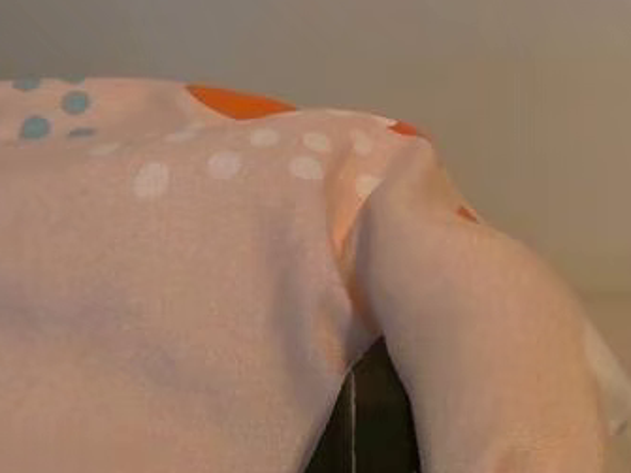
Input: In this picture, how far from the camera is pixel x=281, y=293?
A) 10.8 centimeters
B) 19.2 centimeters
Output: A
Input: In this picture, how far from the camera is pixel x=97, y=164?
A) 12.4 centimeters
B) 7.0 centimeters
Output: A
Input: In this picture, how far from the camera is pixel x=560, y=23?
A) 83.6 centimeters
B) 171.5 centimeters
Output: A
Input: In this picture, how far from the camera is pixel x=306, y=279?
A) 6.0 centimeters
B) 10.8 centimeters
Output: B
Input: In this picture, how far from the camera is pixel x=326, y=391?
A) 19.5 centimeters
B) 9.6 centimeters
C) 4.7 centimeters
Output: B
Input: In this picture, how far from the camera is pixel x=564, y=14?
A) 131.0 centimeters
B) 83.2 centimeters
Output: B
